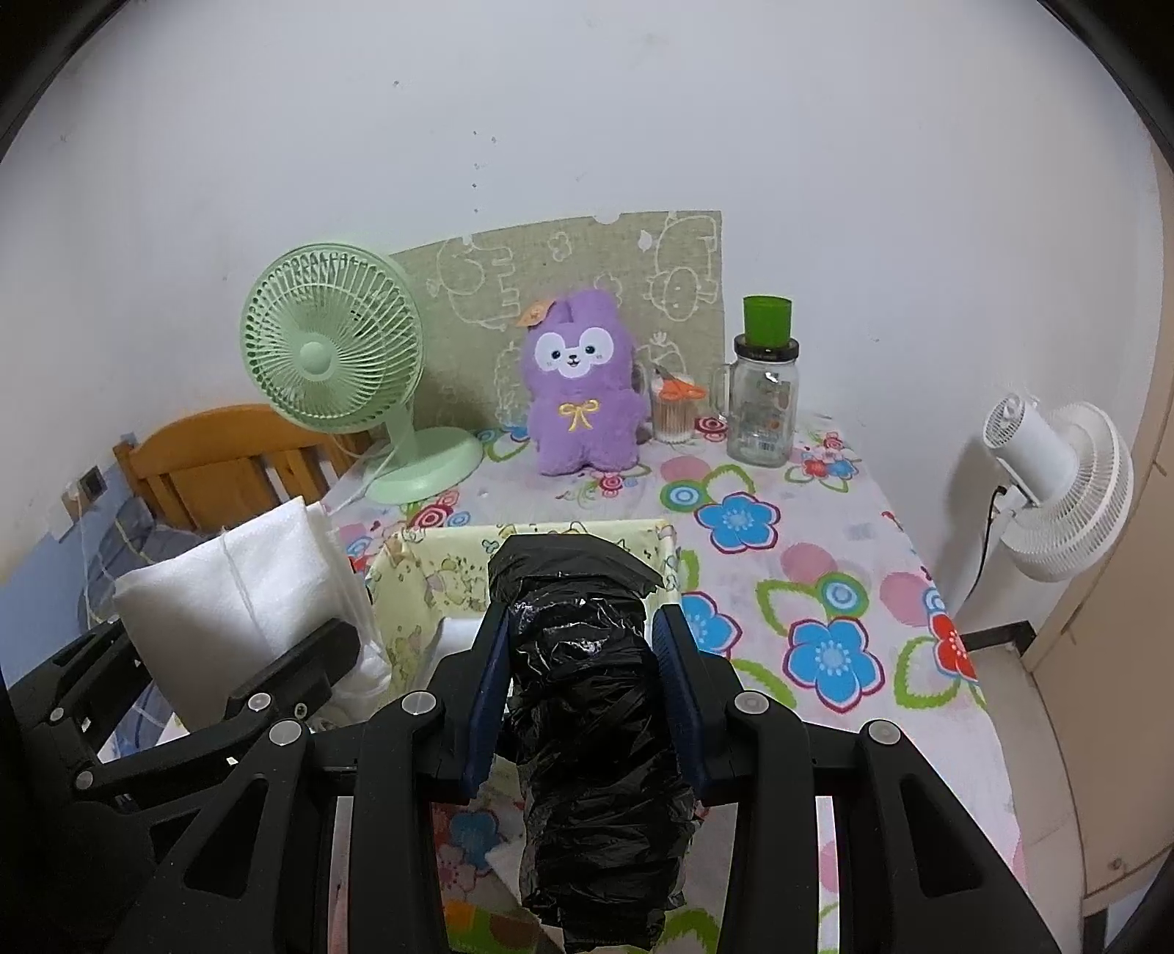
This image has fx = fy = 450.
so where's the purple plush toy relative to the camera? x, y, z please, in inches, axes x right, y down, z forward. [0.0, -4.9, 19.1]
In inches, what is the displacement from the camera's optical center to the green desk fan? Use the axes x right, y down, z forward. [-9.4, -5.7, 14.6]
